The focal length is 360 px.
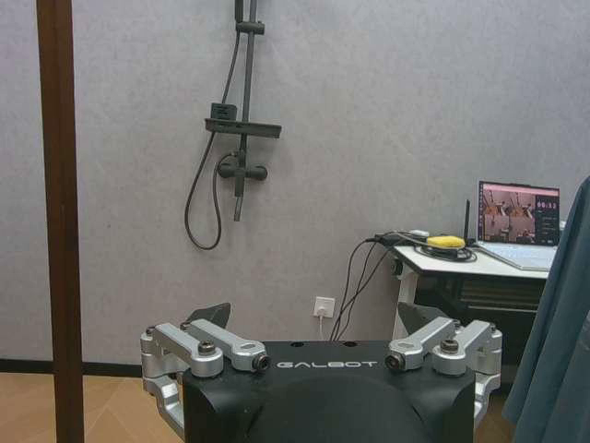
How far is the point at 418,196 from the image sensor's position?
60.10 inches

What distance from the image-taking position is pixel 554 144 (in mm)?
1515

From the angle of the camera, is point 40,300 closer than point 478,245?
No

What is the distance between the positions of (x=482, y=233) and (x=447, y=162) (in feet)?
1.11

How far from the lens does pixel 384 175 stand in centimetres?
150.3

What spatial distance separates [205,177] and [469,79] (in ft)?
3.71

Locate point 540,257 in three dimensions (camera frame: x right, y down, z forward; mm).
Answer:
(823, 105, 1217)

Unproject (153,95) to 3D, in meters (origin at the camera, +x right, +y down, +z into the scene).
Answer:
(-0.550, -0.505, 1.397)

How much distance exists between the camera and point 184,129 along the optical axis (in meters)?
1.43

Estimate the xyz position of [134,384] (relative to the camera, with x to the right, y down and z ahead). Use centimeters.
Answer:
(-69.3, 67.4, 154.9)

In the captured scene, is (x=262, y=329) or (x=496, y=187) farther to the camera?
(x=262, y=329)

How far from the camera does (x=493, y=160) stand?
151.4 cm

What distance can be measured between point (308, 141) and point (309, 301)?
2.218ft

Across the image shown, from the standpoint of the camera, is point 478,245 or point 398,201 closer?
point 478,245

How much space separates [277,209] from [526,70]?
1151 millimetres

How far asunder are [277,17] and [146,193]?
851 mm

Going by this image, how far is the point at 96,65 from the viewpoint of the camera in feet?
4.49

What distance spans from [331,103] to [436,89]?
1.399 feet

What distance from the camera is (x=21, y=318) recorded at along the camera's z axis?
1541 millimetres

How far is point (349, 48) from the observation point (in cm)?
140.4

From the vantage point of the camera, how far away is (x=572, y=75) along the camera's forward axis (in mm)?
1465
